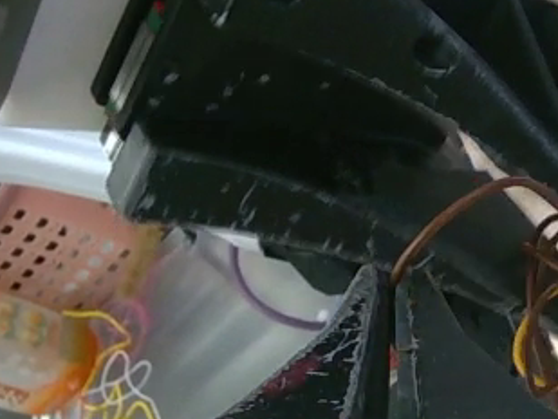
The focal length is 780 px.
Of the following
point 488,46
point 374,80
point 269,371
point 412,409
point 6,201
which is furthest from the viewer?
point 6,201

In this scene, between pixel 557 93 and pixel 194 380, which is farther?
pixel 194 380

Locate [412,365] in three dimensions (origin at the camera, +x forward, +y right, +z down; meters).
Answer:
(0.094, 0.016, 0.019)

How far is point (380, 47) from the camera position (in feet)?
0.485

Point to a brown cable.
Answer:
(499, 185)

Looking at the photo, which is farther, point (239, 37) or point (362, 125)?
point (362, 125)

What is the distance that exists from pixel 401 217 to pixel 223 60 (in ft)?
0.172

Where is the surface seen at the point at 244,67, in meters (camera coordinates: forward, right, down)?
(0.165, -0.007, -0.029)

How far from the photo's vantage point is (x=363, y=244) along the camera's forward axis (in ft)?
0.596

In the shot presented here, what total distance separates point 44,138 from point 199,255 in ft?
1.163

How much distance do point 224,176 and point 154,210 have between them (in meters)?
0.017

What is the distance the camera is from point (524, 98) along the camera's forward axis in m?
0.172

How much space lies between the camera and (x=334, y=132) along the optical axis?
0.604 ft

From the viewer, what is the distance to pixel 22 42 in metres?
0.152

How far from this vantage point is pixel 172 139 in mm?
166

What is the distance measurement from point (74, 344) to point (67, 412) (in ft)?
0.220

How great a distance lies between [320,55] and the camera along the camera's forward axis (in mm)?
149

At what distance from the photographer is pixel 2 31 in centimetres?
14.2
